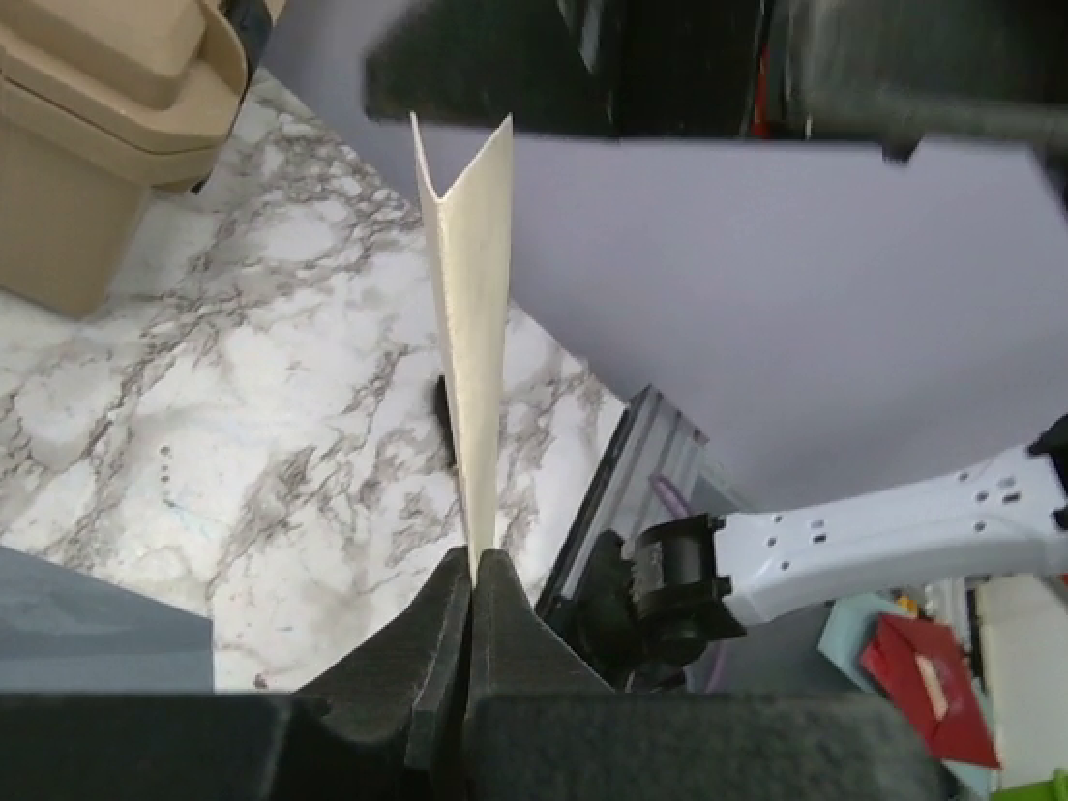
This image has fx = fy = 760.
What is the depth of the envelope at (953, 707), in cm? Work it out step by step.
True size ≈ 20.0 cm
Edges: (881, 616), (999, 766)
Size in the image = √((999 − 881)² + (766 − 616)²) = 191 px
Distance = focal length × true size ÷ size in the image = 760 × 20.0 ÷ 191 = 79.6 cm
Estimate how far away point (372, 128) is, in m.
0.73
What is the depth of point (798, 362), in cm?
74.6
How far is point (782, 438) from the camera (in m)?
0.81
